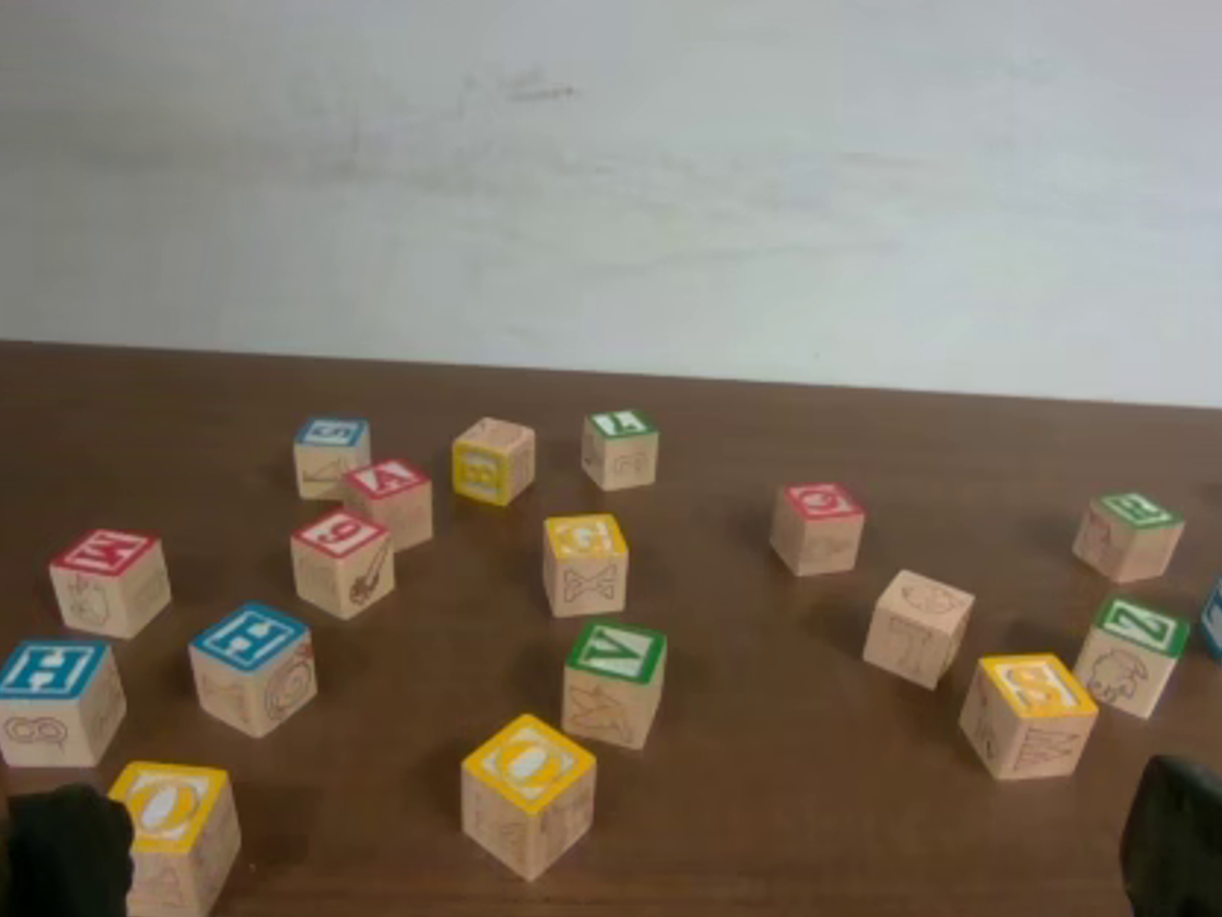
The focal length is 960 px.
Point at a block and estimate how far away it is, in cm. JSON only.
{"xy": [527, 774], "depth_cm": 28.7}
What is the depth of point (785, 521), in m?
0.449
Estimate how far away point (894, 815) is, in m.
0.322
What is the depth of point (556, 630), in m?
0.397
